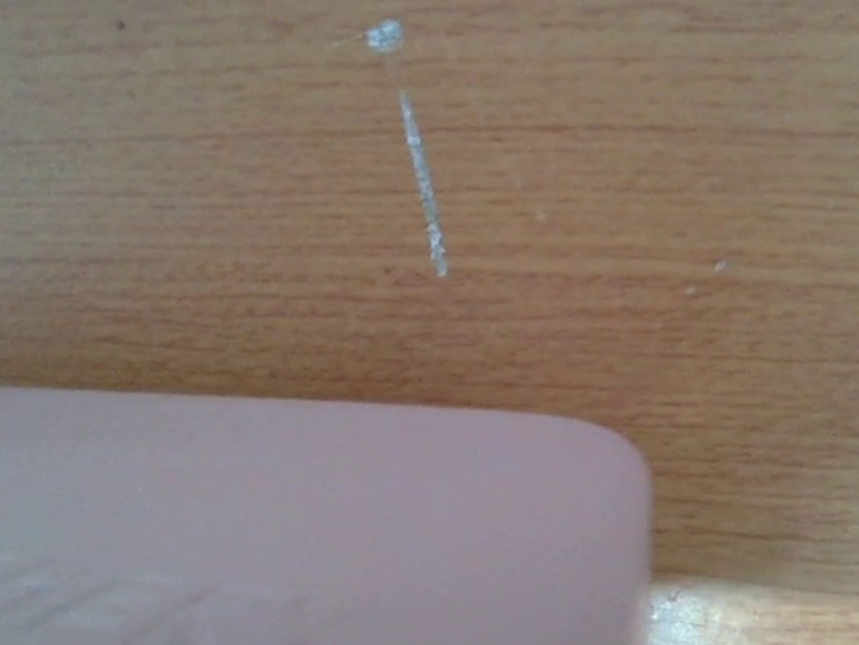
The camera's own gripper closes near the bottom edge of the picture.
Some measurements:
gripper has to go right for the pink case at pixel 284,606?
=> No.
